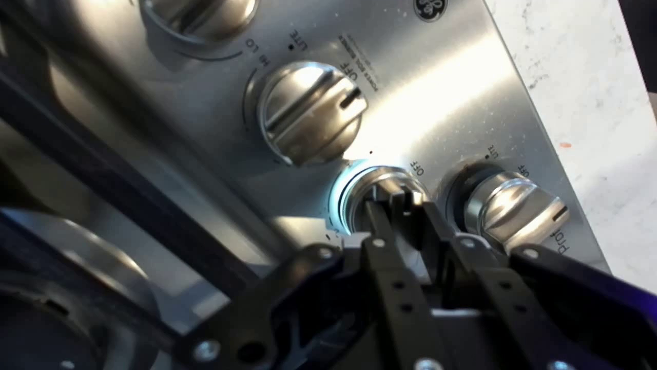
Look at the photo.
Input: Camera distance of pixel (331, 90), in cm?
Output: 13.8
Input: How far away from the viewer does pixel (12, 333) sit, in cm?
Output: 18.4
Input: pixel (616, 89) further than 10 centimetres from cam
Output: Yes
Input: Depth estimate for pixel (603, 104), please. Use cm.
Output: 22.6
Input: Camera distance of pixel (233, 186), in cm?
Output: 17.9
